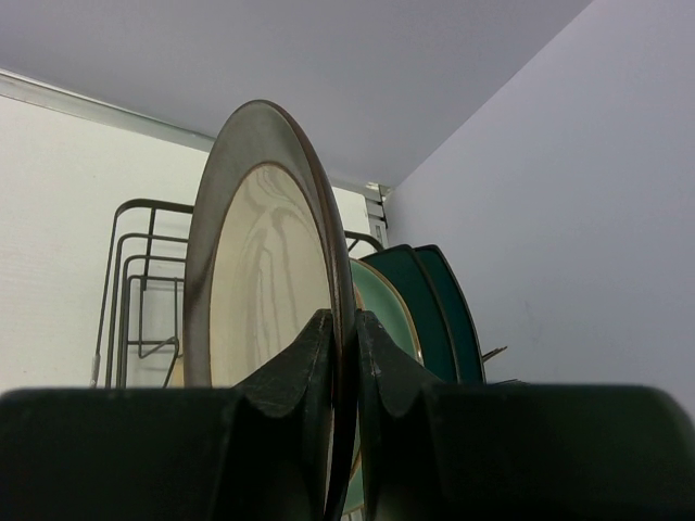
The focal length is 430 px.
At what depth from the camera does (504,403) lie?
0.033 metres

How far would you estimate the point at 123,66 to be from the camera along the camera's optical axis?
0.444 metres

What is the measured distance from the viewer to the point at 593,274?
39.8 cm

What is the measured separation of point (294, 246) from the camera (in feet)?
0.617

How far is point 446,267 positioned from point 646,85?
25.4 centimetres

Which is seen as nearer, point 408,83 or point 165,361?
point 165,361

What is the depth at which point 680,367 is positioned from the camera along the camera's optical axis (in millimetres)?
330

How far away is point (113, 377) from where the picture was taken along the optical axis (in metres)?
0.352

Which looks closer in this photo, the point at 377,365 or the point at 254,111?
the point at 377,365

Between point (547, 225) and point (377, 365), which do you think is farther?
point (547, 225)

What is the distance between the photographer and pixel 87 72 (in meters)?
0.446

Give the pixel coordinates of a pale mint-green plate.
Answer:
[381, 302]

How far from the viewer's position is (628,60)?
39.6 cm

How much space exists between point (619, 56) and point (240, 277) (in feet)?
1.362

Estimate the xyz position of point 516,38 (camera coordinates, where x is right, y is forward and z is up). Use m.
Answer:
(0.188, 0.462, 0.240)

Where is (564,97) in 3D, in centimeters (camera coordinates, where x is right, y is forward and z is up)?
(23.3, 44.9, 17.1)

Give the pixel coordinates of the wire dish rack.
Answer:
(127, 277)

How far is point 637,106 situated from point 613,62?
0.191 ft

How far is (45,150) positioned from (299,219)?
0.364 meters
